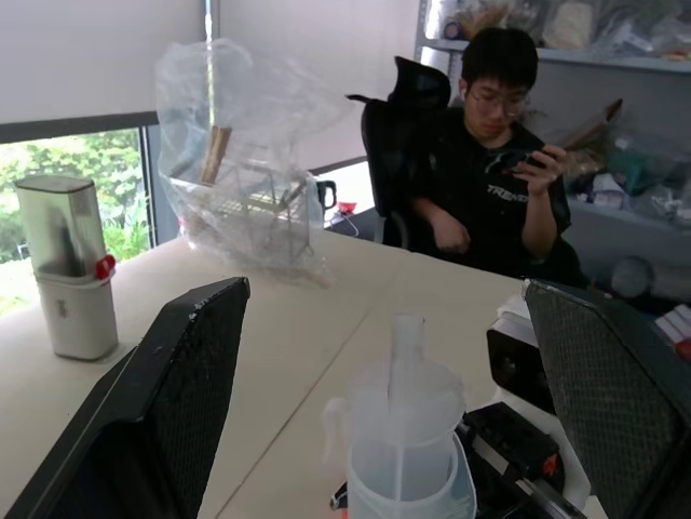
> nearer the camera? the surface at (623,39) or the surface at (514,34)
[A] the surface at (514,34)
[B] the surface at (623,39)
A
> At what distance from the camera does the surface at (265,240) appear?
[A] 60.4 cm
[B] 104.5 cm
A
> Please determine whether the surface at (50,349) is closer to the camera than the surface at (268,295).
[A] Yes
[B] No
A
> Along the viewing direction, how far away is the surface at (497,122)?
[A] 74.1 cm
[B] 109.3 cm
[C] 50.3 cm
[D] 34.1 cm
B
